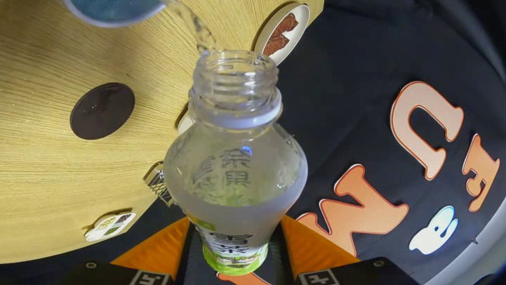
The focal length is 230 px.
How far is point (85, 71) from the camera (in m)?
0.212
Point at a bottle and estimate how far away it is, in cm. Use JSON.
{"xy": [235, 169], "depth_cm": 7.9}
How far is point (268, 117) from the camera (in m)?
0.074
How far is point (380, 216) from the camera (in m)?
0.544
